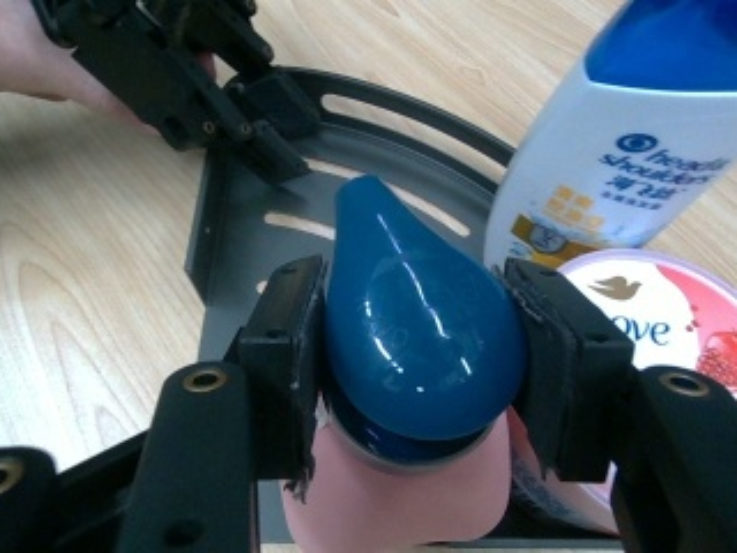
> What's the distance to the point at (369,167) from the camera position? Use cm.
It's roughly 28.2 centimetres from the lens.
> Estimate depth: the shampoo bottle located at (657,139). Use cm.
I'd say 13.8 centimetres.
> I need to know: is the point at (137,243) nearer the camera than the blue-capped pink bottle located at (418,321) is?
No.
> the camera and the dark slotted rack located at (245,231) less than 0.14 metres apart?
No.
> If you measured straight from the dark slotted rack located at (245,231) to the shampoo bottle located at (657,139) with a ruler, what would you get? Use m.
~0.187 metres
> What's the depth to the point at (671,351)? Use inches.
Close to 6.5 inches.
